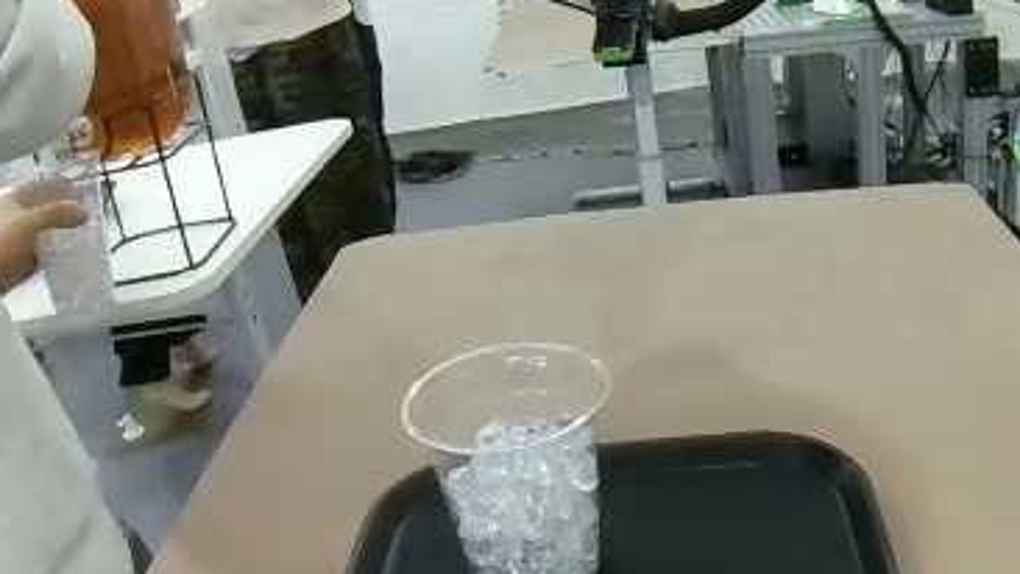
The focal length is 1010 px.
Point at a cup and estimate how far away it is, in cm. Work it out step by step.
Pixel: (500, 413)
Edge pixels: (437, 473), (598, 483)
Apparent span = √((598 − 437)² + (483 − 473)²) = 161 px
Physical span ≈ 7.2 cm
Depth = focal length × physical span ÷ apparent span = 1010 × 7.2 ÷ 161 = 45.2 cm
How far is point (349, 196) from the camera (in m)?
2.32
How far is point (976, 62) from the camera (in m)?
2.16
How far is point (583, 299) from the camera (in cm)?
75.6
